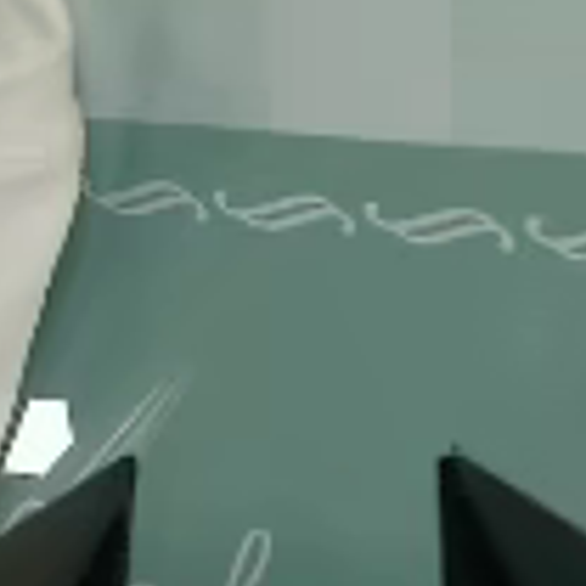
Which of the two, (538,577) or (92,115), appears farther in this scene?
(92,115)

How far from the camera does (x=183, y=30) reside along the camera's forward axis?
29.0 cm

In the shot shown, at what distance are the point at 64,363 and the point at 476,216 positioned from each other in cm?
11.9

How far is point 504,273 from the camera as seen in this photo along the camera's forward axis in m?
0.29

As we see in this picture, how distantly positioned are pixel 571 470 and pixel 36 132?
0.15 meters

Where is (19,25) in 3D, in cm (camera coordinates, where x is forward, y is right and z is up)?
(30.2, -6.4, 6.3)

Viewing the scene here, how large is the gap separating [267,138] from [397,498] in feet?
0.32

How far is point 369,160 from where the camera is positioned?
11.36 inches

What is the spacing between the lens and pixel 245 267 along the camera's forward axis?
311 millimetres

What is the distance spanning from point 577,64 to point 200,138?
0.09 m

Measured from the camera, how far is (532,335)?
0.29 meters

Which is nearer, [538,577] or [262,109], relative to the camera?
[538,577]

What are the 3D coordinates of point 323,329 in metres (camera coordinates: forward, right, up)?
(0.311, 0.007, -0.009)

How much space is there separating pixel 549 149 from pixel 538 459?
7.7 centimetres

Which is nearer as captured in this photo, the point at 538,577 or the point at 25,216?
the point at 538,577

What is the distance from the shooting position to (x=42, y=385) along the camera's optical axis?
0.35 meters

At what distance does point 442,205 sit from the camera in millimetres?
288

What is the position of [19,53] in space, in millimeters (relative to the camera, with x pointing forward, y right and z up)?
(305, -65, 57)

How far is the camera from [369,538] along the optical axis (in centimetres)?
33.1

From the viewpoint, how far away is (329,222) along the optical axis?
0.30 m

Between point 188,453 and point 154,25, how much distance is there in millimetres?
113
